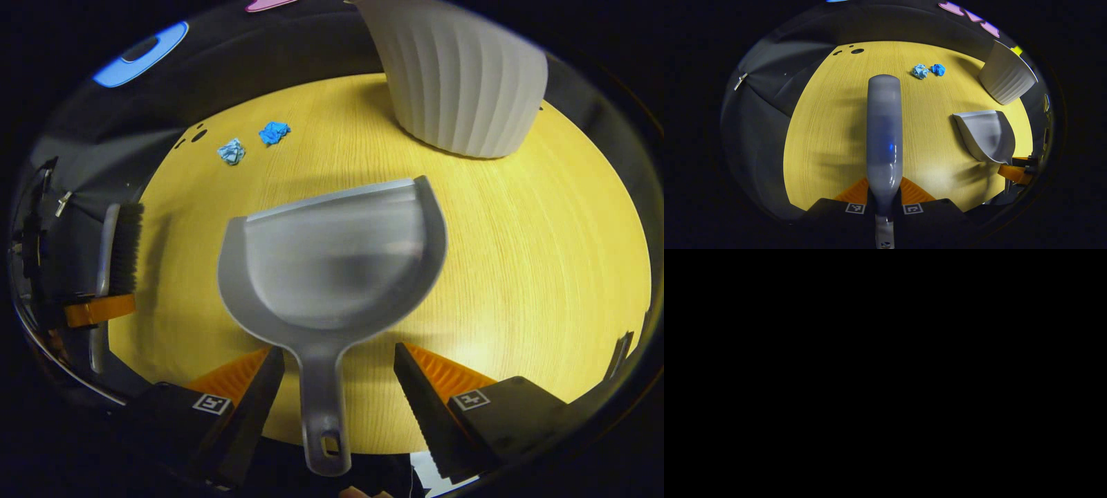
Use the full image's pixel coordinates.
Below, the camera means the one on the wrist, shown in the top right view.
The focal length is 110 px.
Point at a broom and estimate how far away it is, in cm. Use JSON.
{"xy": [884, 135], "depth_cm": 10.7}
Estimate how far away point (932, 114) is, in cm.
22.2
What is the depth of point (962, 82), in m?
0.265
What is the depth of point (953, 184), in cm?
16.2
